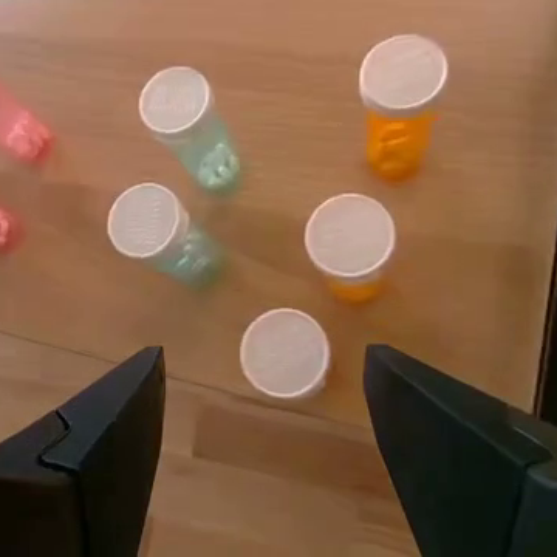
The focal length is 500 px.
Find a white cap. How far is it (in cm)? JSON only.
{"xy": [406, 67], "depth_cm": 15.5}
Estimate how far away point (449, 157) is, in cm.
20.9
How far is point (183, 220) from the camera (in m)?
0.169
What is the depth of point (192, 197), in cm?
23.3
